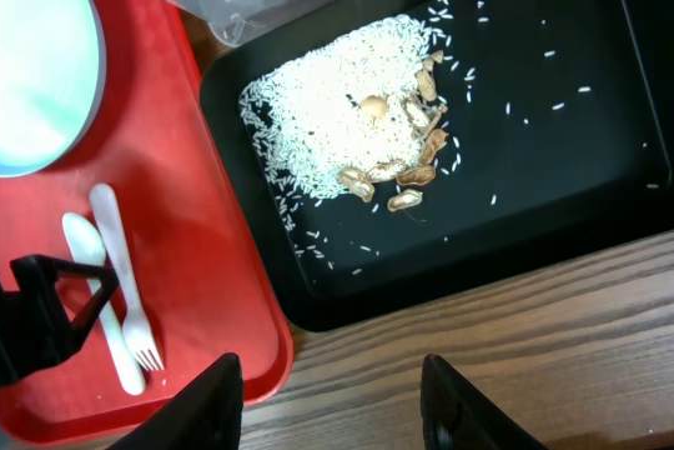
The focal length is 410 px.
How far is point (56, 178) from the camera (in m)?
0.326
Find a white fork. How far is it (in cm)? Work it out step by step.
Position in the image: (139, 338)
Edges: (96, 185), (148, 369)
Size in pixels = sqrt((148 - 96)^2 + (369 - 185)^2) = 191 px
Actual size: about 15.6 cm
Depth = focal length * actual size / size in pixels = 410 * 15.6 / 191 = 33.5 cm
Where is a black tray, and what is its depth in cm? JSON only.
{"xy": [572, 173], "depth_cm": 25.8}
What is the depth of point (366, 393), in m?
0.309
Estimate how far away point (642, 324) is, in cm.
26.6
